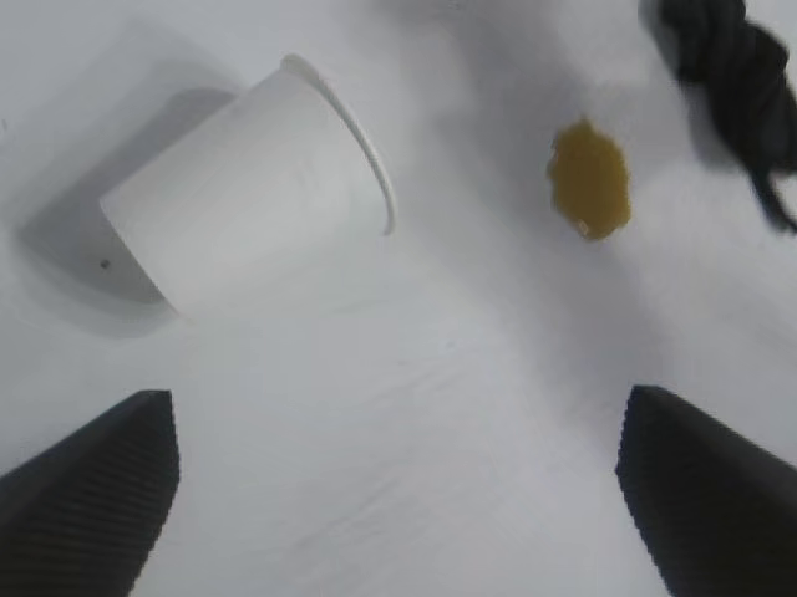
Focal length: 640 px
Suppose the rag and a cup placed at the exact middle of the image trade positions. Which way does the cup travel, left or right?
Right.

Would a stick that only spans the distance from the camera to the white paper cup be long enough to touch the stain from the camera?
No.

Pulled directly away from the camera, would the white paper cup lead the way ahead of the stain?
No.

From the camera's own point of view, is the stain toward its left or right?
Right.

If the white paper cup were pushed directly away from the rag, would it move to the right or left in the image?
Left.

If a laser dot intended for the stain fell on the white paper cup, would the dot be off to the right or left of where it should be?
Left.

